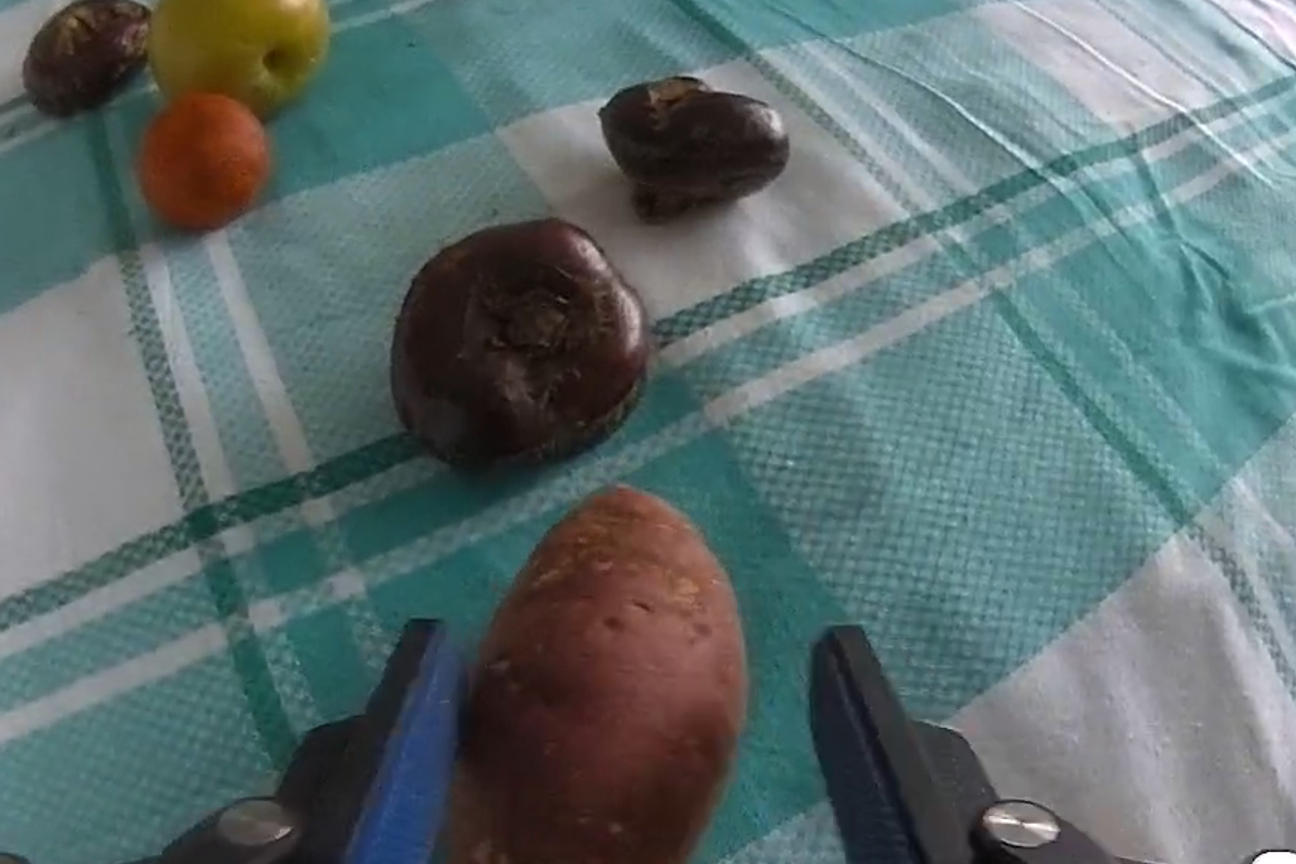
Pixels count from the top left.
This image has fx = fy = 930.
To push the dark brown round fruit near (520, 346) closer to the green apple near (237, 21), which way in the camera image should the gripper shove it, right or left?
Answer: left
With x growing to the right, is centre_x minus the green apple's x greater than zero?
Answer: yes
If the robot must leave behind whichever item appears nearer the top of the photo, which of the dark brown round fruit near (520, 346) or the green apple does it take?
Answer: the dark brown round fruit
